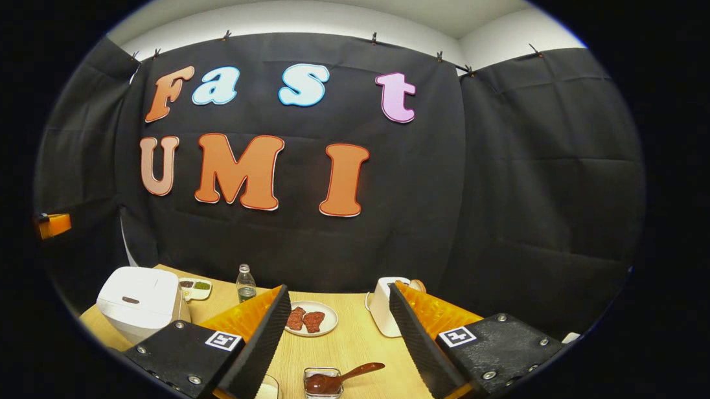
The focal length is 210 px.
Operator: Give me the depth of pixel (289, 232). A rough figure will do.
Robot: 72 centimeters
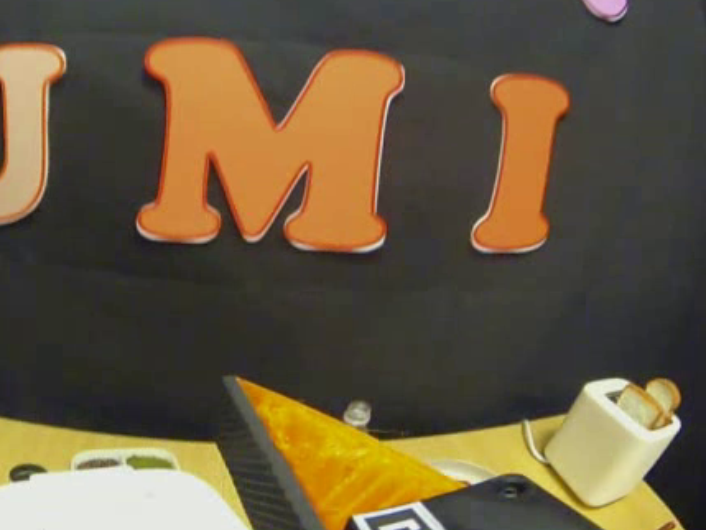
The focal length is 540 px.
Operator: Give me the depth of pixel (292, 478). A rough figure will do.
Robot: 11 centimeters
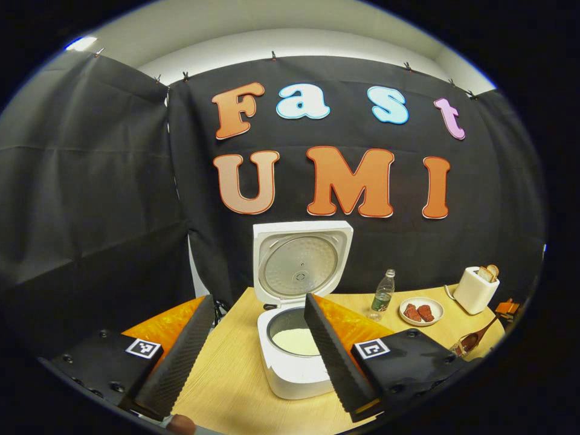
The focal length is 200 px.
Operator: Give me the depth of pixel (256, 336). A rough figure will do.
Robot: 50 centimeters
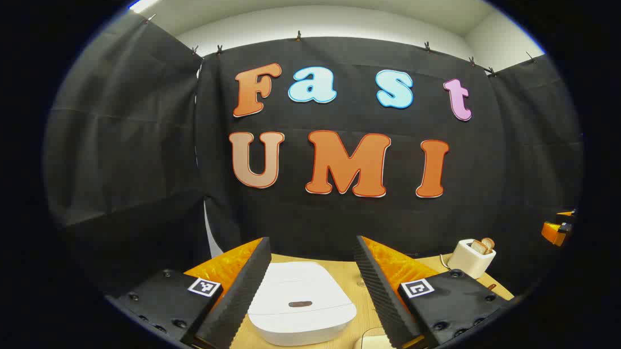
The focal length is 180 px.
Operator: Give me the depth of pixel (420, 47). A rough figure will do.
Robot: 63 centimeters
